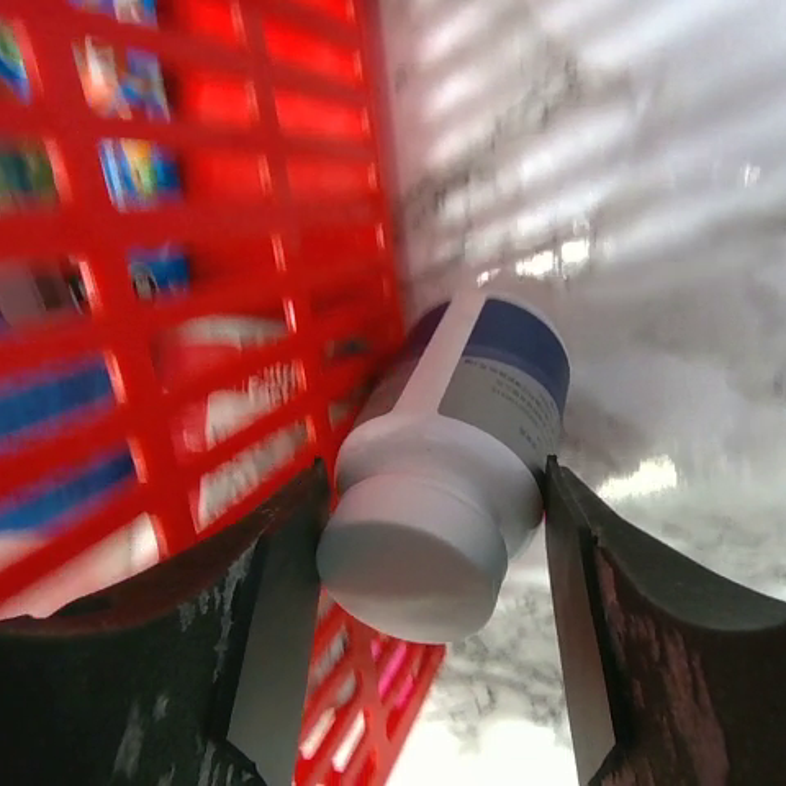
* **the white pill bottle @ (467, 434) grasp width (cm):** 5
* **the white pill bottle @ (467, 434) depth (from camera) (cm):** 13
